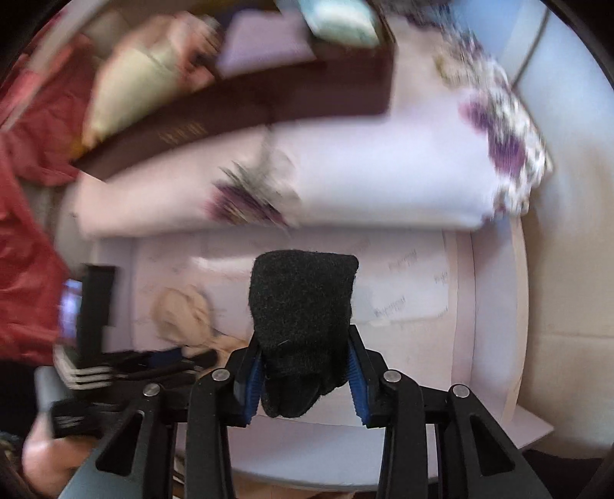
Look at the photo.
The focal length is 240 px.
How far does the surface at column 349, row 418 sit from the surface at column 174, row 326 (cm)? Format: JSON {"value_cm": 19.6}
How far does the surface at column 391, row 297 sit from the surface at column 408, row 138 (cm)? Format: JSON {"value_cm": 13.7}
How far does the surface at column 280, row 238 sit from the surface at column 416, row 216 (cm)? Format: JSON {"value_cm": 13.1}
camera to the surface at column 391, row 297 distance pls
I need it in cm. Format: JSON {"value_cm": 20.3}
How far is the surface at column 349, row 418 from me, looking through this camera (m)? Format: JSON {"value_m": 0.193}
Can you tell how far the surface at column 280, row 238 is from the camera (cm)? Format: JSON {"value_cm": 22.6}
